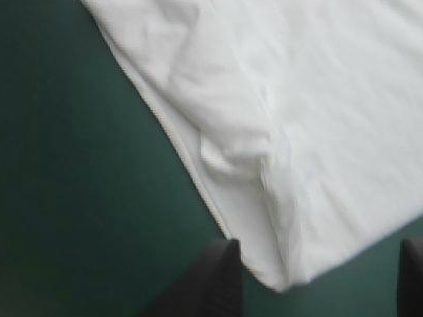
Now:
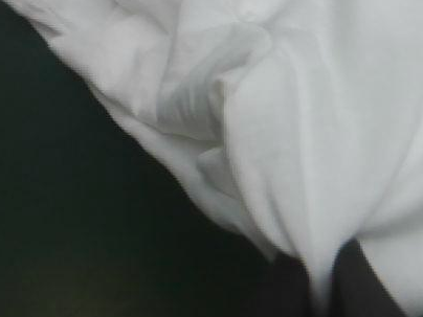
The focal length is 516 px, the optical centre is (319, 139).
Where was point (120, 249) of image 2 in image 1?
[136, 226]
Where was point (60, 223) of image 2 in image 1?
[92, 198]
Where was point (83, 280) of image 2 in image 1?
[101, 247]
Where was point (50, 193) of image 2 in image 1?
[90, 174]
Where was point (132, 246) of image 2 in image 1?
[145, 225]
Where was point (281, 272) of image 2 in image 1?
on the gripper
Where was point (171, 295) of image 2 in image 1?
[168, 269]
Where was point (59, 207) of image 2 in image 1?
[94, 186]
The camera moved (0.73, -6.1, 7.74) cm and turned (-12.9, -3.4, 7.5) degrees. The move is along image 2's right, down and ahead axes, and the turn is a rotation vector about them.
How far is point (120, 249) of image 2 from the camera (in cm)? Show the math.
In image 1: (136, 226)
Lens distortion: small
Without the rotation = (136, 226) rotated by (12.9, 3.4, -7.5) degrees = (177, 129)
Shift in y = 129 - 249 = -120 px
Pixels from centre = 129 - 139 = -10 px
Depth = (focal length * move down - pixels from centre * move ahead) / shift = (516 * (-6.1) - (-10) * 7.74) / (-120) = (-3147.6 - (-77.4)) / (-120) = -3070.2 / (-120) = 25.6 cm
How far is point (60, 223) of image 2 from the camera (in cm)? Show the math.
In image 1: (92, 198)
Lens distortion: small
Without the rotation = (92, 198) rotated by (12.9, 3.4, -7.5) degrees = (131, 108)
Shift in y = 108 - 223 = -115 px
Pixels from centre = 108 - 139 = -31 px
Depth = (focal length * move down - pixels from centre * move ahead) / shift = (516 * (-6.1) - (-31) * 7.74) / (-115) = (-3147.6 - (-239.94)) / (-115) = -2907.66 / (-115) = 25.3 cm
